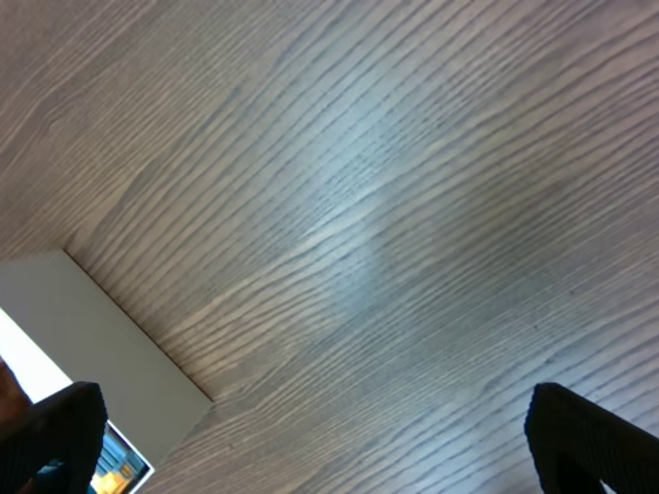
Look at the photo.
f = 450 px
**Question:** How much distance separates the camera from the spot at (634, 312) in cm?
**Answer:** approximately 30.3 centimetres

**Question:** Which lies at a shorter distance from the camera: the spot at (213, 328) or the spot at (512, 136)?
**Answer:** the spot at (512, 136)

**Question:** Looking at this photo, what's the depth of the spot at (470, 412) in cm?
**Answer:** approximately 33.5 centimetres

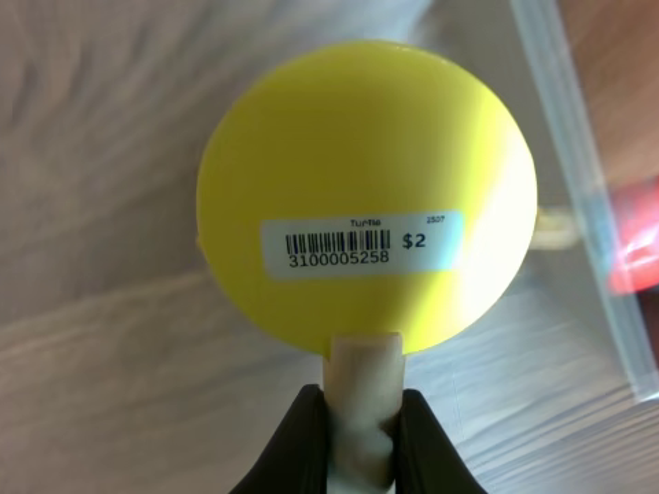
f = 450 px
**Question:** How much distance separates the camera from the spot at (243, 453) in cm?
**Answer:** approximately 30.3 centimetres

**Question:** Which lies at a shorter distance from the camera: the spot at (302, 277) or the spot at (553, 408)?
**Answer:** the spot at (302, 277)

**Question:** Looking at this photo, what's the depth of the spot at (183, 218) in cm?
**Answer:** approximately 25.1 centimetres

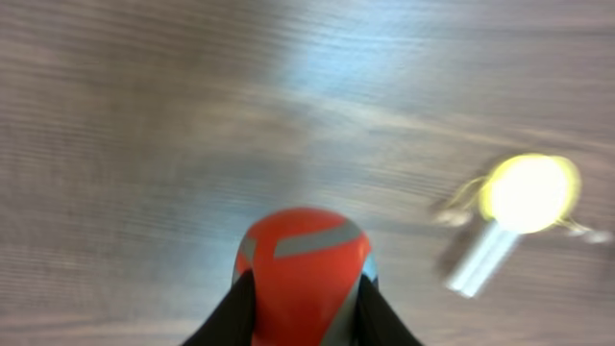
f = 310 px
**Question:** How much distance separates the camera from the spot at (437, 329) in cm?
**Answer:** approximately 24.3 centimetres

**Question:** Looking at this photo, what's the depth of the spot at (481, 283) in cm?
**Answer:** approximately 23.2 centimetres

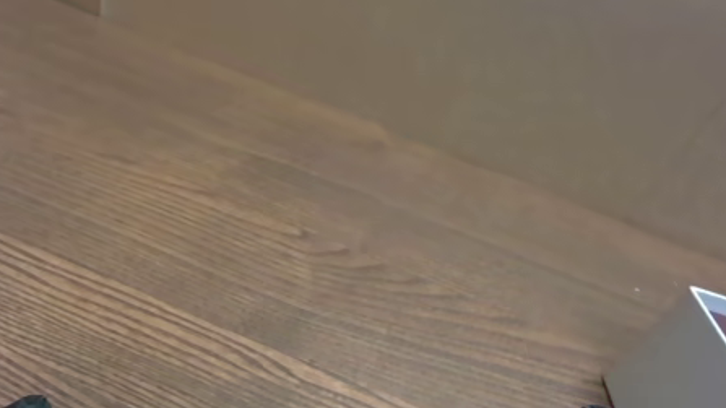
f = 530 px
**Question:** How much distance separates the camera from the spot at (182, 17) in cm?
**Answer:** approximately 61.3 centimetres

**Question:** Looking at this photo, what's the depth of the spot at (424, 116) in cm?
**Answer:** approximately 61.3 centimetres

